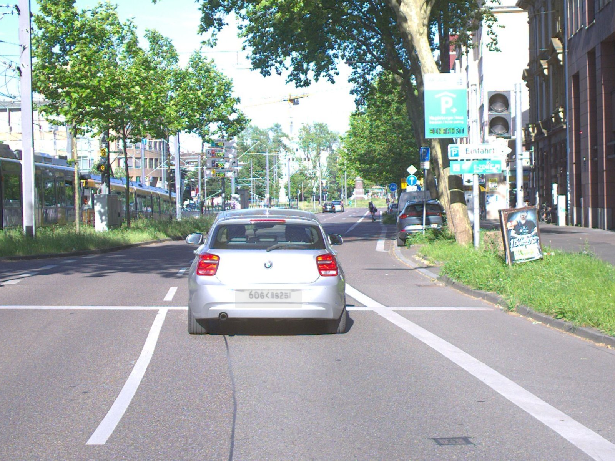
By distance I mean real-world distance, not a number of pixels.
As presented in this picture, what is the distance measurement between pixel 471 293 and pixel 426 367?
30.8 feet

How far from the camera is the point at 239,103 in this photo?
223 feet

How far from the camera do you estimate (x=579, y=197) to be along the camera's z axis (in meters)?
61.6

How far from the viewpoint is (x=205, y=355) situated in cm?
1311

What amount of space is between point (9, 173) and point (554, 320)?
3056 cm

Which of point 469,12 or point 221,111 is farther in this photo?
point 221,111

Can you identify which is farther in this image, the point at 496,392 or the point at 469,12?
the point at 469,12

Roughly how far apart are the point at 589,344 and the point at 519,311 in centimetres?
385

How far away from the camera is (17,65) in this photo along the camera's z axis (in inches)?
1539

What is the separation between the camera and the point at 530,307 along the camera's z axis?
692 inches

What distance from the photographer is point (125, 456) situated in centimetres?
806

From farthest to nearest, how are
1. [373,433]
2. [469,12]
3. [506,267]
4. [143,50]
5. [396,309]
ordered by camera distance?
[469,12] > [143,50] > [506,267] > [396,309] > [373,433]

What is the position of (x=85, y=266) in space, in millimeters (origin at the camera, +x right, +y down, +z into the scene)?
(-5034, 798, 29925)

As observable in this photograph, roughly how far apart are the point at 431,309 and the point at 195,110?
141ft

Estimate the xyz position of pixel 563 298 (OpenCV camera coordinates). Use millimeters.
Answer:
(3153, 832, 16177)

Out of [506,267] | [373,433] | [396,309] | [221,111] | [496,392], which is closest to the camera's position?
[373,433]

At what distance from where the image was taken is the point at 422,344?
45.9 ft

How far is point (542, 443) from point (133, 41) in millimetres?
44028

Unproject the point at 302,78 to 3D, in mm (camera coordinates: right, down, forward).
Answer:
(-215, -6337, 55209)

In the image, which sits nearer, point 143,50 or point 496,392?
point 496,392

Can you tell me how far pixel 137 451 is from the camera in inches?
320

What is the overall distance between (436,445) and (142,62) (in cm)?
4230

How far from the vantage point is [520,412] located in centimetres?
967
